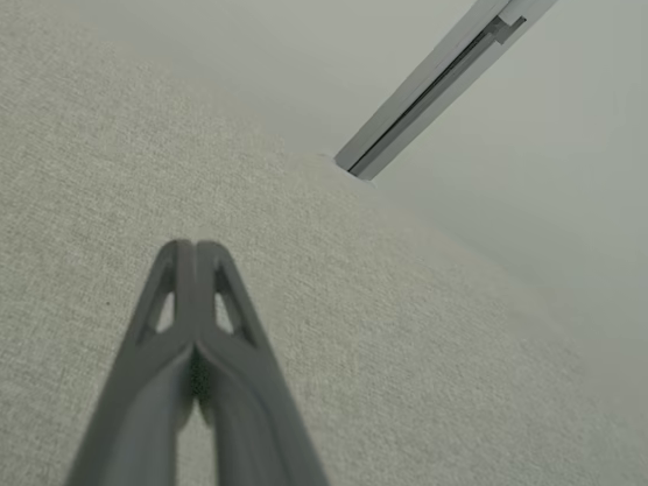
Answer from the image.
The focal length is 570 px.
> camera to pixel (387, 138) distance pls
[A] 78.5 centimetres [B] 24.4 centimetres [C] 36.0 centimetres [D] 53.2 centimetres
A
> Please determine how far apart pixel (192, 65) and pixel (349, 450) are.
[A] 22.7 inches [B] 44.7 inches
A
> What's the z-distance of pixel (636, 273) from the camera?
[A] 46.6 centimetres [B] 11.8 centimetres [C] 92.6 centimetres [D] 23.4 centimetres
C
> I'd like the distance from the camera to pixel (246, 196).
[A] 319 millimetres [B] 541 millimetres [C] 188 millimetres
A
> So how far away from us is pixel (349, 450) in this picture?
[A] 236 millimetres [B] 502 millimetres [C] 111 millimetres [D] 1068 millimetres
A
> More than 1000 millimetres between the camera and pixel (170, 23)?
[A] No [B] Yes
A
